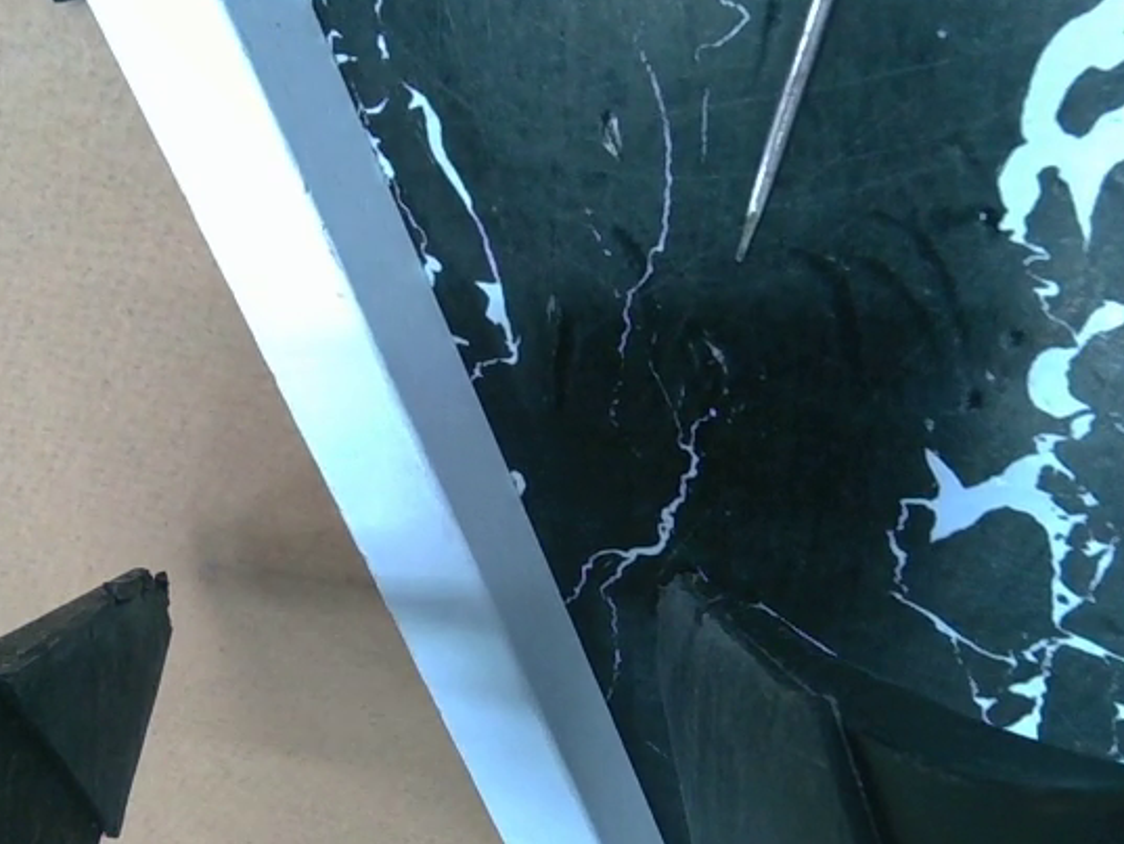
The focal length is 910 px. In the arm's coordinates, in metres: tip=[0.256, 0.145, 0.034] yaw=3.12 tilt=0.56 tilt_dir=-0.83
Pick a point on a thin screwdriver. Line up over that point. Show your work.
Thin screwdriver: at (800, 82)
Spot straight below the gripper: (405, 592)
Error right in the image ≈ 0.047 m
Error up in the image ≈ 0.076 m
Image right, in the arm's axes = (cos(yaw), sin(yaw)) = (cos(3.12), sin(3.12)) = (-1.000, 0.022)
Image up, in the arm's axes = (-sin(yaw), cos(yaw)) = (-0.022, -1.000)
Move = error right · image right + error up · image up = 0.047 · (-1.000, 0.022) + 0.076 · (-0.022, -1.000) = (-0.049, -0.075) m
Goal = tip + move = (0.256, 0.145) + (-0.049, -0.075) = (0.207, 0.070) m
Distance to move = √((-0.049)² + (-0.075)²) = 0.090 m
Lined up before the move (within 0.02 m)? 0.090 ≥ 0.02, so no
